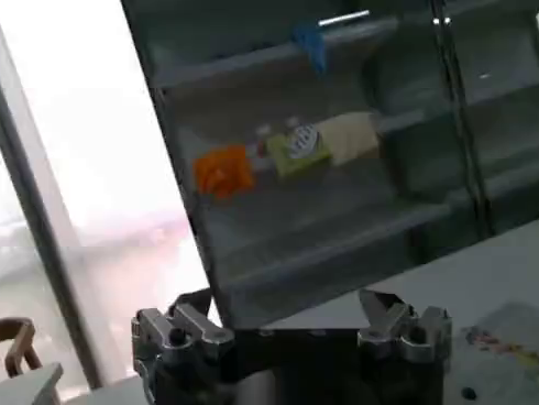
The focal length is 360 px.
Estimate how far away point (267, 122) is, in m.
1.584
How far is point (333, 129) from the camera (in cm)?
124.0
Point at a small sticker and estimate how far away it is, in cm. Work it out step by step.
Pixel: (303, 140)
Edges: (288, 142), (317, 142)
Span in the image = 317 − 288 = 29 px
Physical span ≈ 9.7 cm
Depth = focal length × physical span ÷ span in the image = 360 × 9.7 ÷ 29 = 120.4 cm
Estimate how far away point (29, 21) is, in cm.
157.1
